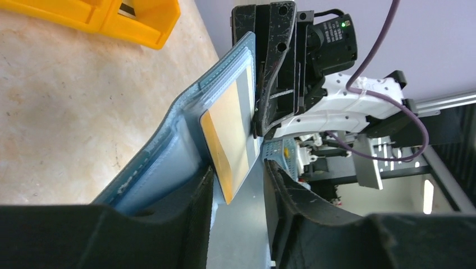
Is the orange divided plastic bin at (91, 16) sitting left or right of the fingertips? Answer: left
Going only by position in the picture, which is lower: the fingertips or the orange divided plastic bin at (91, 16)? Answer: the fingertips
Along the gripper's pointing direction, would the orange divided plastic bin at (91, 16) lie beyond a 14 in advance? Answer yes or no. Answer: no
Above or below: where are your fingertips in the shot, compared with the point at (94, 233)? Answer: above
